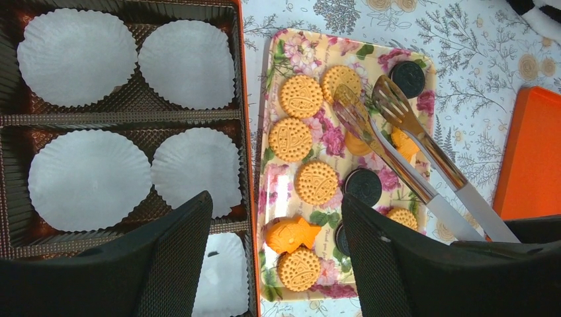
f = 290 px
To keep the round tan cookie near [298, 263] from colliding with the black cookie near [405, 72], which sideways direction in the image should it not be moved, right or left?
right
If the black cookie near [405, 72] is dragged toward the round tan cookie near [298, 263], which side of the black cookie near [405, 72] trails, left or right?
right
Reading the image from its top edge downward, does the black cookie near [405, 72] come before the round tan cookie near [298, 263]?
yes
